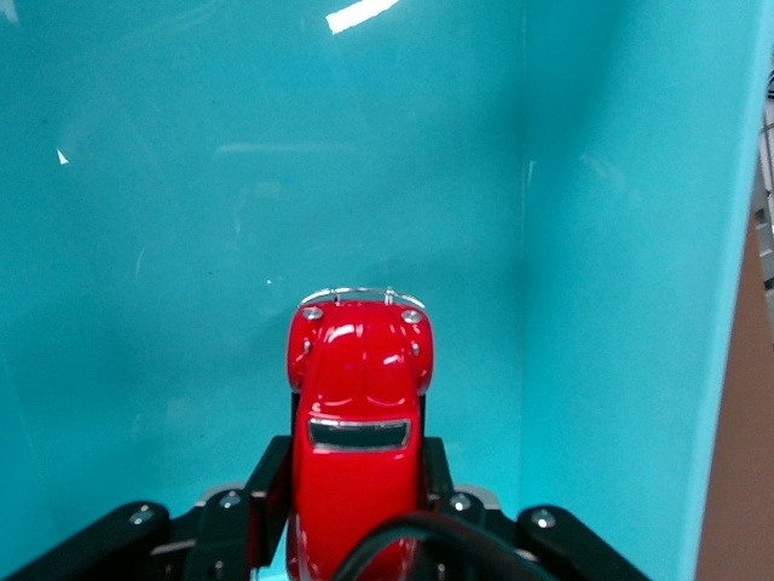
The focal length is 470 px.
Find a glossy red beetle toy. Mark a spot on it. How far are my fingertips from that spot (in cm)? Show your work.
Where the fingertips would meet: pixel (359, 462), depth ~ 16.4 cm
Glossy red beetle toy: pixel (360, 341), depth ~ 14.0 cm
Forward = object depth - fingertip depth = 14.0 - 16.4 = -2.4 cm
Right of the fingertips ~ 0.2 cm
Down from the fingertips ~ -4.5 cm
Straight-line distance = sqrt(forward**2 + right**2 + down**2) = sqrt((-2.4)**2 + 0.2**2 + (-4.5)**2) = 5.1 cm
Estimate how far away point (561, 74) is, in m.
0.17
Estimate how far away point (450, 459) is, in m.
0.22
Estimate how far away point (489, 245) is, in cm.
19.9
